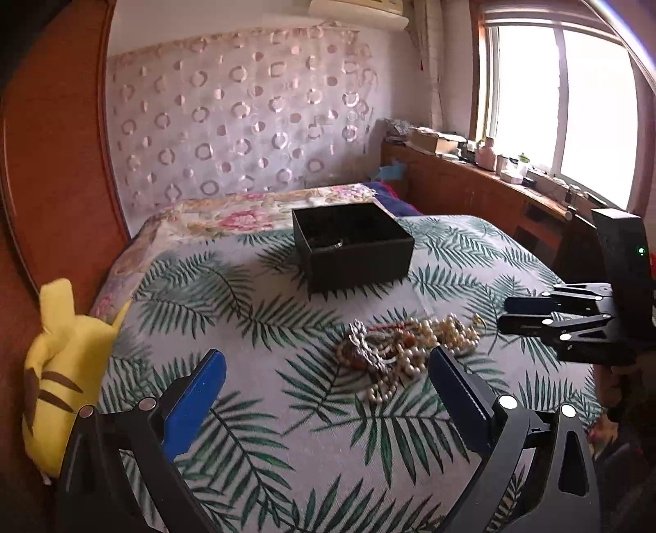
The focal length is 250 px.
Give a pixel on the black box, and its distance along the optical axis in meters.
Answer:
(352, 250), 0.266 meters

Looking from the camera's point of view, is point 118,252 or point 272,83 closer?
point 118,252

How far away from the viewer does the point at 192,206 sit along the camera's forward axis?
1243mm

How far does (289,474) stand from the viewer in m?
0.14

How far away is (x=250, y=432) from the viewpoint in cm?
15.9

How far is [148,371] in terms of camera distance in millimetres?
191

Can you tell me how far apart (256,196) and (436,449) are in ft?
4.81

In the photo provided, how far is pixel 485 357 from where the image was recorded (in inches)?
8.31

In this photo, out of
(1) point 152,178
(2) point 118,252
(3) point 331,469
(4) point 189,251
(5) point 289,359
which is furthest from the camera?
(1) point 152,178

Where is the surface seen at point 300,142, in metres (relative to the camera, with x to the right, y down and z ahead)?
(-0.232, -1.153, 1.901)

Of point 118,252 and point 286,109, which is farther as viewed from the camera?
point 286,109

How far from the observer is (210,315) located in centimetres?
25.9

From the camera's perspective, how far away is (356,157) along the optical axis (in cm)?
209.2

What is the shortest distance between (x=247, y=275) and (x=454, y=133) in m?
2.22

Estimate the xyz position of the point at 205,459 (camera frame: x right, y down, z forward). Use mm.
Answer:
(-91, 134, 135)

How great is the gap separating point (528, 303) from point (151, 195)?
2360 millimetres

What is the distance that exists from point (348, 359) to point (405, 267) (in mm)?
146

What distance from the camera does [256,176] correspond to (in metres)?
1.96

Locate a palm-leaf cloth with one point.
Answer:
(254, 402)

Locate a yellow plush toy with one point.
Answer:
(61, 369)
